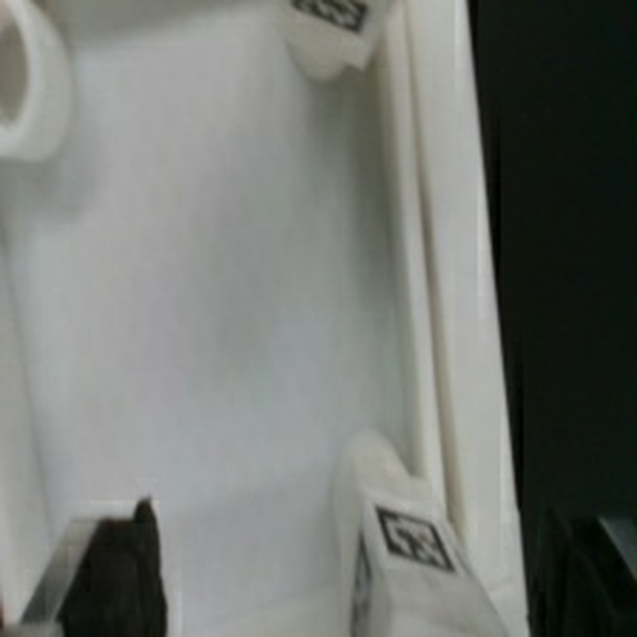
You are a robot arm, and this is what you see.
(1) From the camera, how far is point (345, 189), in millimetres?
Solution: 186 millimetres
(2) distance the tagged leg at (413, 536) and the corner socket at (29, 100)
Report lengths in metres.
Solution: 0.149 metres
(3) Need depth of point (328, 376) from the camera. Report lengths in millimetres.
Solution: 191 millimetres
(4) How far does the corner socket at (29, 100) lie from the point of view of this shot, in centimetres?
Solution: 15.1 centimetres
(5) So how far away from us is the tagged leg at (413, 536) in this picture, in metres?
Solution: 0.136 metres
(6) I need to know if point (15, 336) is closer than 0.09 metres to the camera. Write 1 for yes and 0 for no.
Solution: 0
